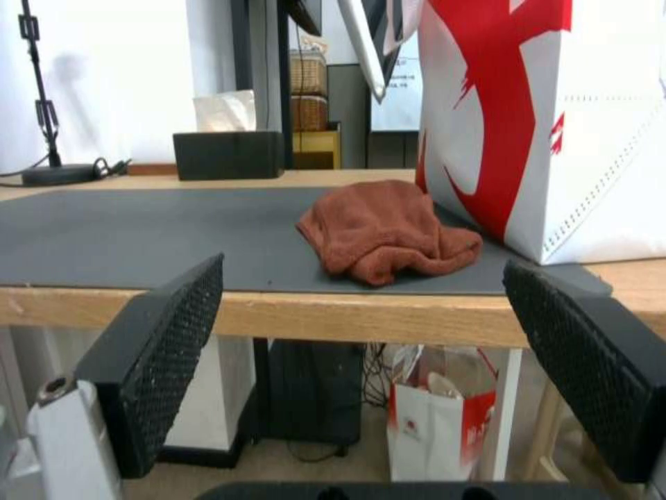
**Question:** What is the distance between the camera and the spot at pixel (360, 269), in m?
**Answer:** 0.240 metres.

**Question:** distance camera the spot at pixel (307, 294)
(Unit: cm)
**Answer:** 24.3 centimetres.

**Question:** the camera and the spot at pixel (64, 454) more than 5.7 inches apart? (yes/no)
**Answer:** No.

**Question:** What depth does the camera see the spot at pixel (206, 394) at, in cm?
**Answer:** 108.6 centimetres.

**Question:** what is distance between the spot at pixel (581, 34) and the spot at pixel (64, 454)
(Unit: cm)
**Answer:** 32.6 centimetres.

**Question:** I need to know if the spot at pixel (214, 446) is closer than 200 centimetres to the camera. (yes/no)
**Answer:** Yes.

